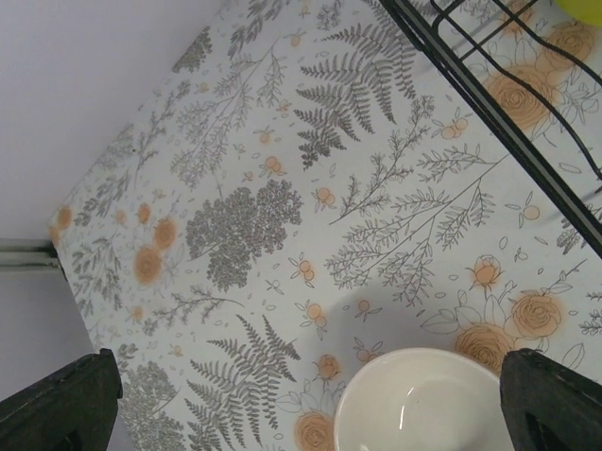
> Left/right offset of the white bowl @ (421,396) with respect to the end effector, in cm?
7.9 centimetres to the right.
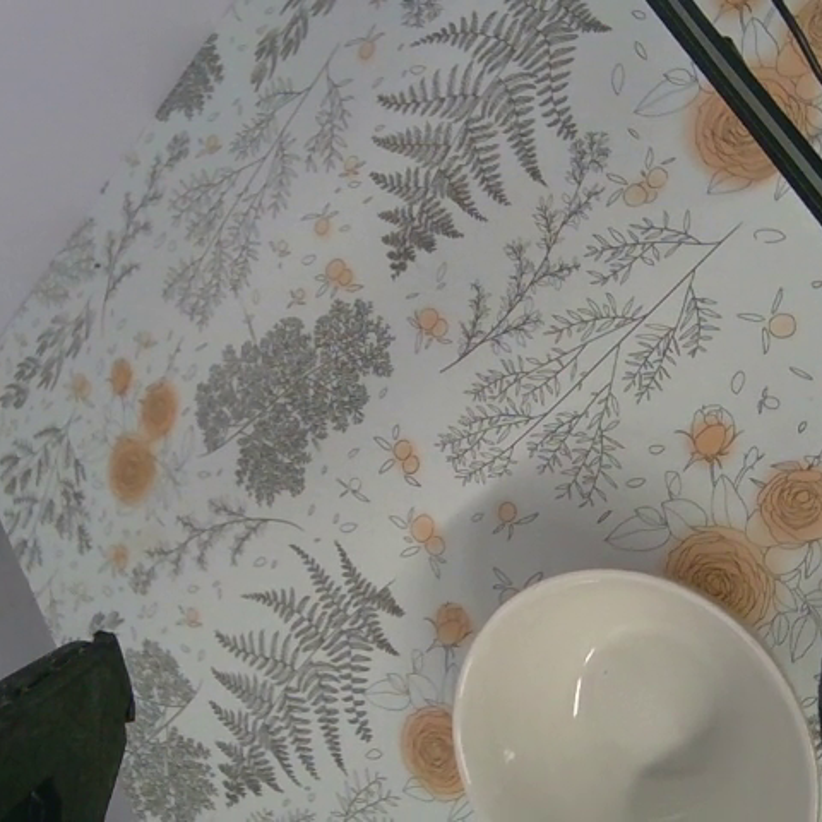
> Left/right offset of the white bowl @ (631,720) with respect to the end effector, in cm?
6.3 centimetres to the right.
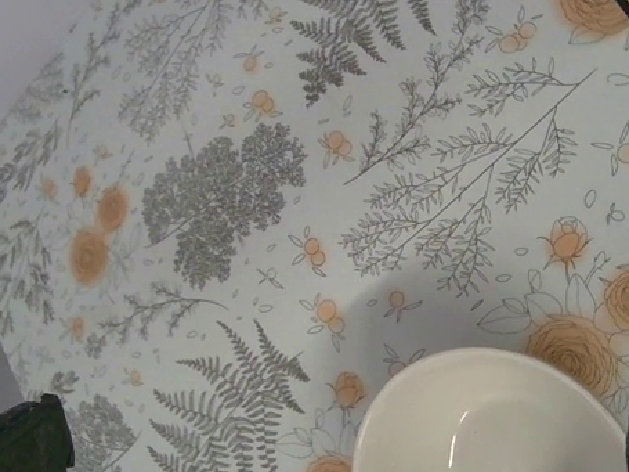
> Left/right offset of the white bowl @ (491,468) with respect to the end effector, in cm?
7.1 centimetres to the right.
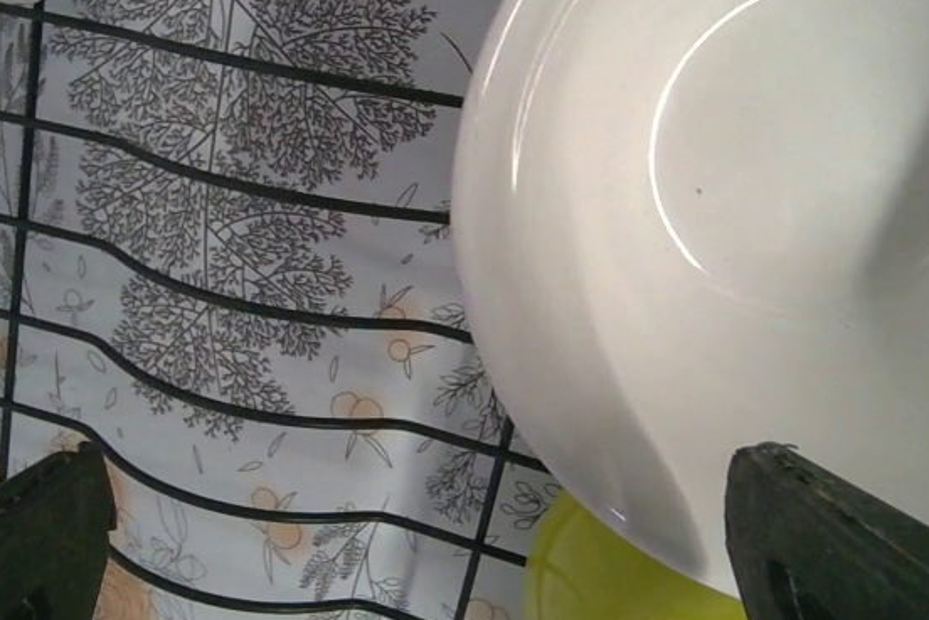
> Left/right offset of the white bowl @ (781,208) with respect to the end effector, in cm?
7.0 centimetres to the right.
